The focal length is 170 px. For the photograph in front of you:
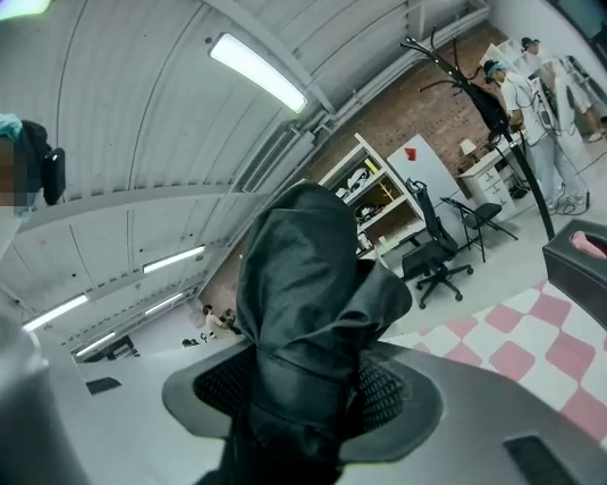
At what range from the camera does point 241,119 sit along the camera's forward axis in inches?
71.15

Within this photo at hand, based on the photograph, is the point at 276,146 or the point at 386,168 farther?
the point at 276,146

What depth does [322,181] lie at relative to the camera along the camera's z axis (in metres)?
2.421

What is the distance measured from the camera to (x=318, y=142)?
2.812 meters

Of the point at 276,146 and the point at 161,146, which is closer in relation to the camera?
the point at 161,146

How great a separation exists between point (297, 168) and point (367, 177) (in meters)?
1.388

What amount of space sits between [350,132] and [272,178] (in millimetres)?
1572

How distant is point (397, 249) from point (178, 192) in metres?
3.380

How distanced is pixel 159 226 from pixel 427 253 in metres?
3.617

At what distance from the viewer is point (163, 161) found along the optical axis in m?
1.540

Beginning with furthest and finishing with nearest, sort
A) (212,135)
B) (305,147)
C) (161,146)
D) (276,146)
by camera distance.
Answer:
(305,147) → (276,146) → (212,135) → (161,146)

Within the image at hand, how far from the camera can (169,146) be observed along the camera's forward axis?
145.2 centimetres

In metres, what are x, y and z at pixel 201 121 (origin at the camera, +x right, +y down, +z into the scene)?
(-1.081, -1.307, 1.485)

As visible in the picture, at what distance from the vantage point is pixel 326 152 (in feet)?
9.589

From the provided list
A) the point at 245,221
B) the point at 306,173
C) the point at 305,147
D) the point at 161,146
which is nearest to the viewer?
the point at 161,146

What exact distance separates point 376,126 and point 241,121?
6.820ft

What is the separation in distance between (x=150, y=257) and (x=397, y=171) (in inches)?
173.05

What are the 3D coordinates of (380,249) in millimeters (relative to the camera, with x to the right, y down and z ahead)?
(1088, 96, 2305)

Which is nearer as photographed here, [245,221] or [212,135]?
[212,135]

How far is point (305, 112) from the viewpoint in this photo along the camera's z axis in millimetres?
2347

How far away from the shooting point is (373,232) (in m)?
2.862

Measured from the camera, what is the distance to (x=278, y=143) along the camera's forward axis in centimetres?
235.8

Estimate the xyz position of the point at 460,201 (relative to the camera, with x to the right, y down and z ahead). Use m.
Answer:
(1.949, -0.546, 1.696)
